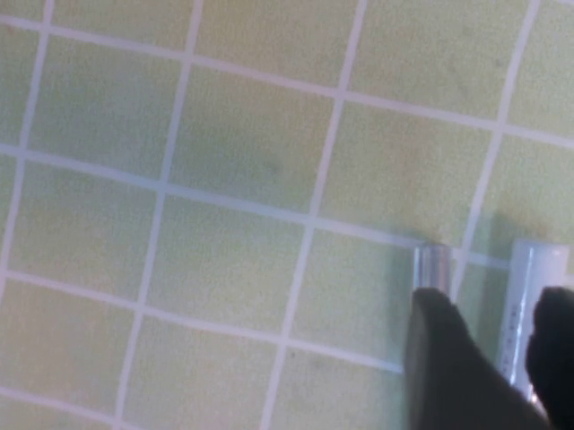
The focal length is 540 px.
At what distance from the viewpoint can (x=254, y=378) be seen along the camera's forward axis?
17.9 centimetres

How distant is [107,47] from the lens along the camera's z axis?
0.566 feet

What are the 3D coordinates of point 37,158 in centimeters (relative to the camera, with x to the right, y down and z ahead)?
(-7.9, -2.0, 17.8)

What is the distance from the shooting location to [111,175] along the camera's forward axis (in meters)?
0.176

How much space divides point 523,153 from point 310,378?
9.7 centimetres

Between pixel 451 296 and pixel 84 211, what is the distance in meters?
0.121

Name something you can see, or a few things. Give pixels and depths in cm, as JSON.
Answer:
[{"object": "white pen", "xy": [525, 305], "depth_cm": 16.2}]

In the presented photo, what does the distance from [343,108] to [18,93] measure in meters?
0.104

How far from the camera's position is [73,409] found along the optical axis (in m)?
0.185

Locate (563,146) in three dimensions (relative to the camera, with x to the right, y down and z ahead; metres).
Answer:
(0.085, -0.022, 0.165)

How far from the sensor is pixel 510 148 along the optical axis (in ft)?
0.544

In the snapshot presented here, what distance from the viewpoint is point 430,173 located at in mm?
168

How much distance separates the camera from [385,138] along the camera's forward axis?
16.9cm

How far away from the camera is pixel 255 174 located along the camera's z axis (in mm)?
173

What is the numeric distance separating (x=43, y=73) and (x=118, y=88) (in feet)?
0.082
